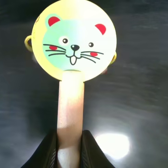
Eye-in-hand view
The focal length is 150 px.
Please tell me the depth of the point at (64, 16) as seen from the camera. Report lengths in cm.
Answer:
8 cm
Please tell me the depth of the wooden rattle at (71, 79) as seen from the camera. Report lengths in cm.
Answer:
9 cm
Please tell me the depth of the point at (20, 138) as seen from the camera. Report lengths in cm.
Answer:
15 cm
